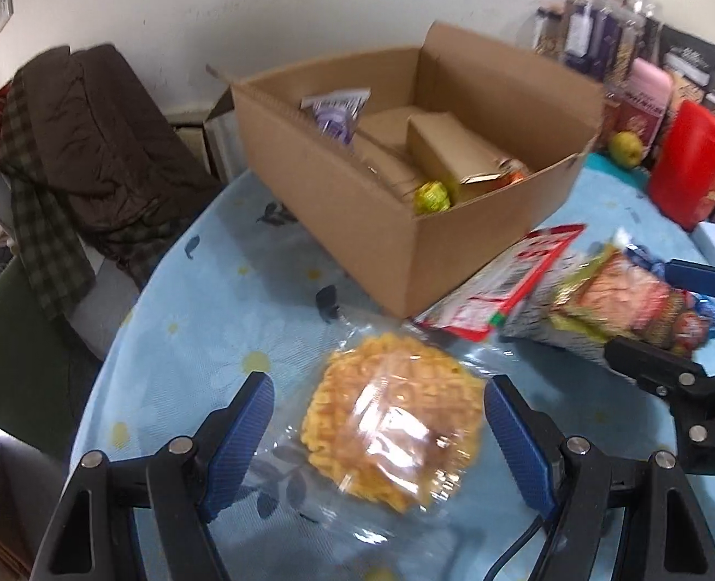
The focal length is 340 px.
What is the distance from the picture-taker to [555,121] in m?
0.246

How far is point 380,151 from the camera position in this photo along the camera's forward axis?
0.311 m

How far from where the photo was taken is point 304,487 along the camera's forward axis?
14.0 centimetres

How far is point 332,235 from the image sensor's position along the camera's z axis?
212mm

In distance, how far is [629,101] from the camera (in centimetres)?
29.9

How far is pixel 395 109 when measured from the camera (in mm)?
371

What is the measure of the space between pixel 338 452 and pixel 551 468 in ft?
0.306

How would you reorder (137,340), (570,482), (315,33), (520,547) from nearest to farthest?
(570,482)
(520,547)
(137,340)
(315,33)

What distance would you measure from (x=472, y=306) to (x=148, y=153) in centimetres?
77.4

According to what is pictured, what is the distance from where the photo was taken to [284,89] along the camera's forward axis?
27.4 cm

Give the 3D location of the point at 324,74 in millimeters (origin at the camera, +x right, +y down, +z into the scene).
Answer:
(-36, -217, 286)

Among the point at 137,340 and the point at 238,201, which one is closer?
the point at 137,340

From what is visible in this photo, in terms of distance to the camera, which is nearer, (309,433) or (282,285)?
(309,433)

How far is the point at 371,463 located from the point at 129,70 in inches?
33.78

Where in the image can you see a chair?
[22,359]

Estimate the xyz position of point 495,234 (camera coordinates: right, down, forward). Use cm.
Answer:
(8.2, -3.4, 18.7)

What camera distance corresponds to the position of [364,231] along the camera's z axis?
0.173m

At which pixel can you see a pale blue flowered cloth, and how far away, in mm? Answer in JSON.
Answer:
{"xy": [169, 332], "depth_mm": 180}

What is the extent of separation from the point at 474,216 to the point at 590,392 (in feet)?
0.437
